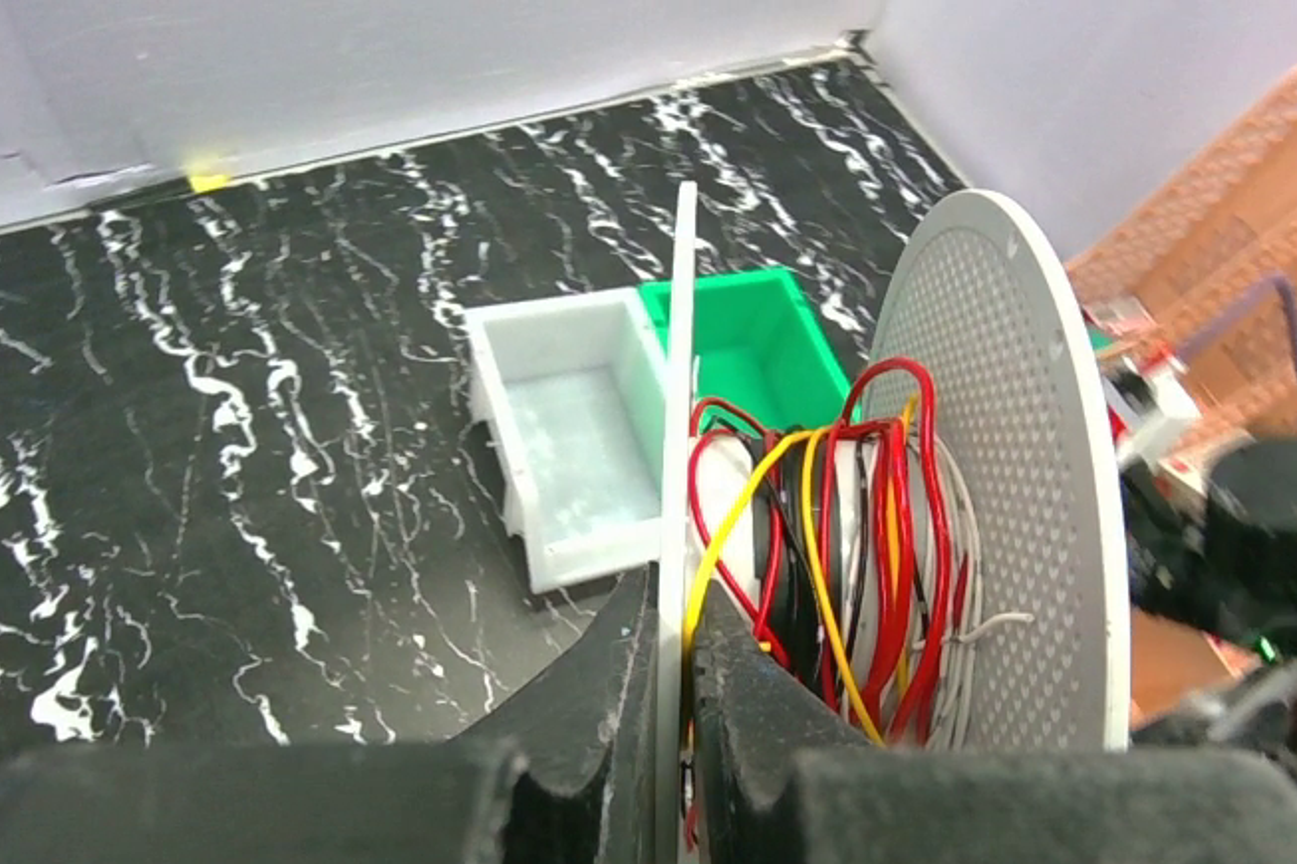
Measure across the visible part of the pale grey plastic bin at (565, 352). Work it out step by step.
Real size ≈ 18.6 cm
Edges: (555, 299), (592, 577)
Apparent size = sqrt((592 - 555)^2 + (577 - 299)^2) = 280 px
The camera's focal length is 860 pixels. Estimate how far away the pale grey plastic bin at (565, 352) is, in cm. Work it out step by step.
Distance = focal length * real size / apparent size = 860 * 18.6 / 280 = 57.1 cm
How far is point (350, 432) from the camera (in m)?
0.578
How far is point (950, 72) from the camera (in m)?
0.899
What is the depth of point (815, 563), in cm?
16.8
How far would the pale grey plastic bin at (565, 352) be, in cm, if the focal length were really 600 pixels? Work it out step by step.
Distance = focal length * real size / apparent size = 600 * 18.6 / 280 = 39.9 cm
